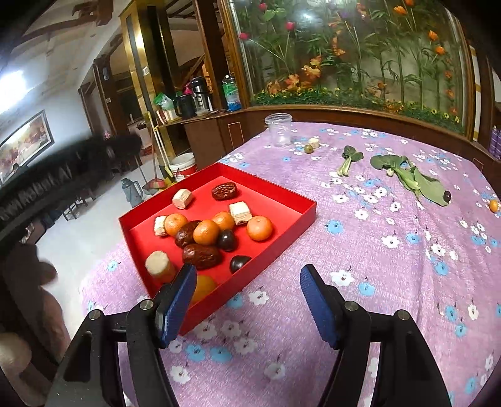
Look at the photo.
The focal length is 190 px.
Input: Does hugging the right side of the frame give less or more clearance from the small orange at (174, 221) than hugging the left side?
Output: More.
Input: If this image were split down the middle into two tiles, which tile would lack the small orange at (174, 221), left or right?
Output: Right.
